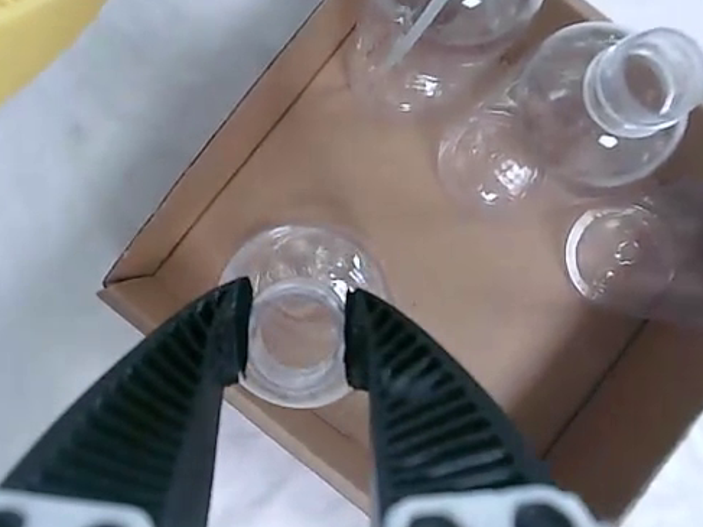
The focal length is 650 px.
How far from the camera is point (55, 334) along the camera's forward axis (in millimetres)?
229

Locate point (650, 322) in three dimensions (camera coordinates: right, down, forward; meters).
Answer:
(0.105, 0.021, 0.244)

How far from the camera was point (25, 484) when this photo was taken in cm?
8.0

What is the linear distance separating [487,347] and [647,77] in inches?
5.09

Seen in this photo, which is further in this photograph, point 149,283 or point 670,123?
point 149,283

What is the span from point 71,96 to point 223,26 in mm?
63

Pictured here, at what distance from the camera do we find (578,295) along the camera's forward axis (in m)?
0.246

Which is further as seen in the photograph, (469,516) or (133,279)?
(133,279)

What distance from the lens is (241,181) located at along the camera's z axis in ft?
0.772

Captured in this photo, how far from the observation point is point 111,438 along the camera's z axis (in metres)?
0.091

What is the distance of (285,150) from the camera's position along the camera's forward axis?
0.237 m

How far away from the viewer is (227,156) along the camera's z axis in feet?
0.676

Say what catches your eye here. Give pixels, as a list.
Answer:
- uncapped bottle (299,379)

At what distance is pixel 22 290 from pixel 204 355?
0.149 metres

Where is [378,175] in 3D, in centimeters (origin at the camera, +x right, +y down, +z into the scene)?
(1.0, -3.3, 24.4)

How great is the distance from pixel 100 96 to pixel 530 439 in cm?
20.2

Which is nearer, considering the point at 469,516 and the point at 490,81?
the point at 469,516

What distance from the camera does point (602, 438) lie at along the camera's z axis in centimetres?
22.2
